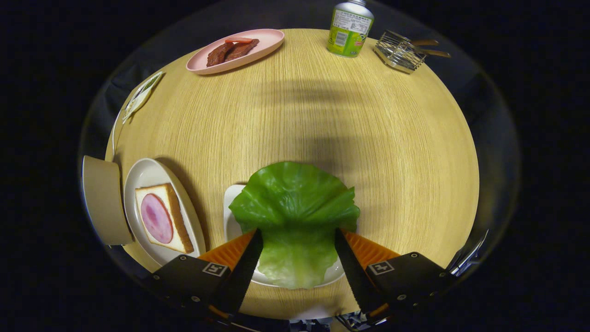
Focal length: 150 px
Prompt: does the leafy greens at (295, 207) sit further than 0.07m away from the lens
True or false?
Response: true

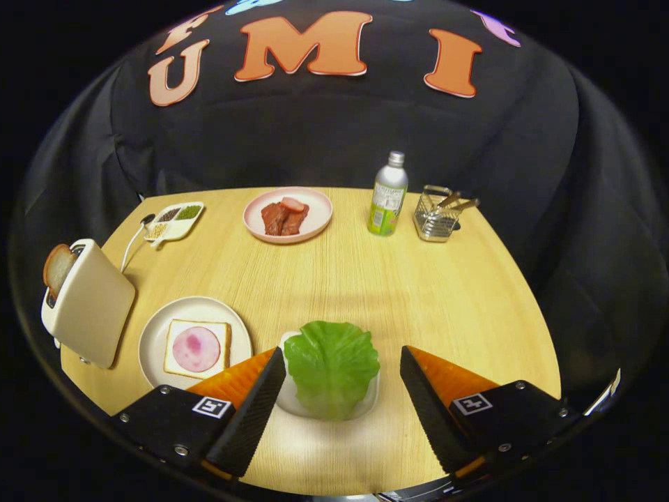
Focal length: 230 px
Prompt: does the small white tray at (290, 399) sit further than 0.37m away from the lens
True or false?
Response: false

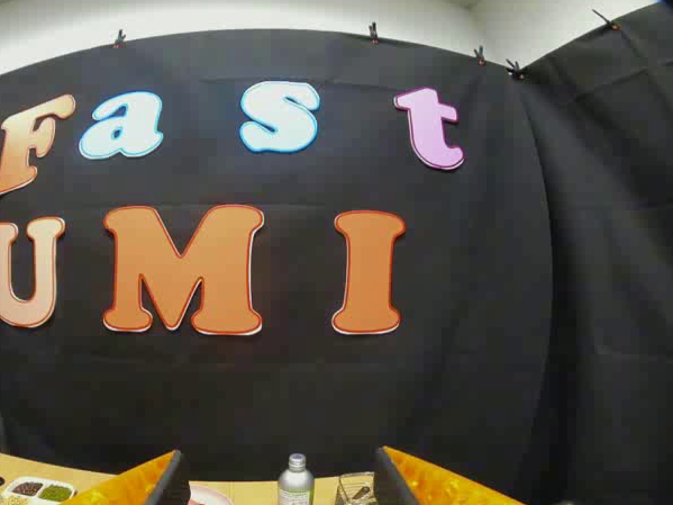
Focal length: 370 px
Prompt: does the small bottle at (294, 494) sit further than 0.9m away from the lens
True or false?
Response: false

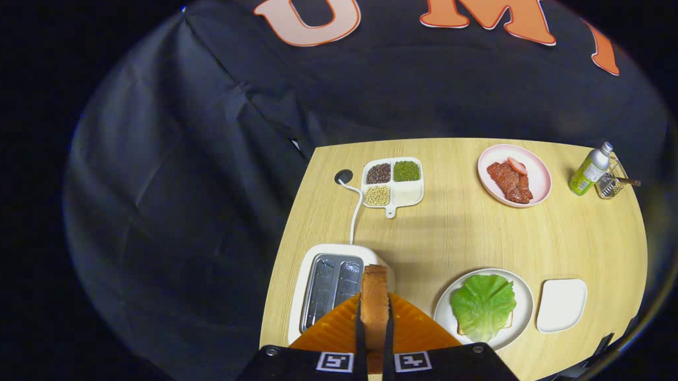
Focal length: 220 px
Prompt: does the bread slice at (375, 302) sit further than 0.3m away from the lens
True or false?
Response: false

